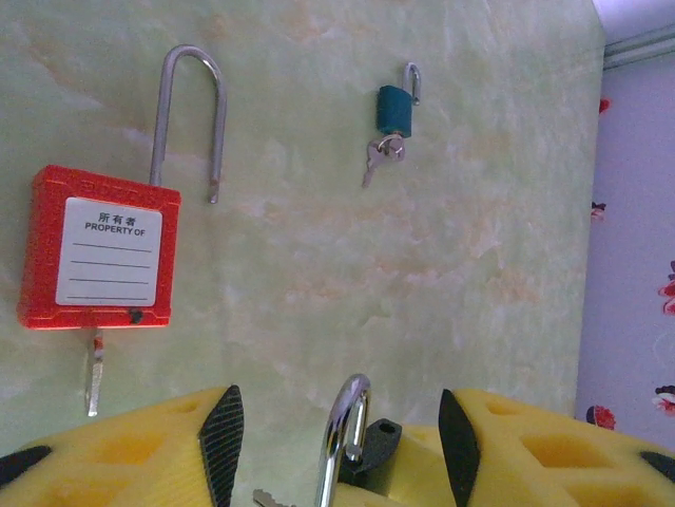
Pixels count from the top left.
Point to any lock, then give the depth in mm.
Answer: (100, 248), 121 mm
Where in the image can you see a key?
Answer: (95, 375)
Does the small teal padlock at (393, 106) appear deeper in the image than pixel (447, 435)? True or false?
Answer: true
